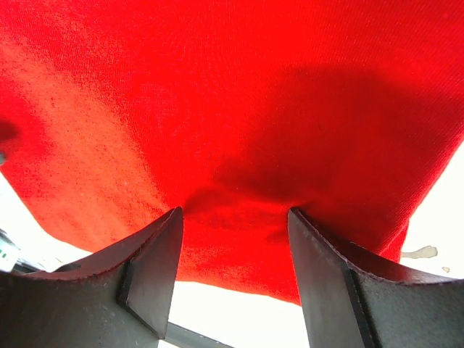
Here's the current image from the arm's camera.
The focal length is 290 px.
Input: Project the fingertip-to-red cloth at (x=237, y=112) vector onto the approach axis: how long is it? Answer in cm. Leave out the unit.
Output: 1.2
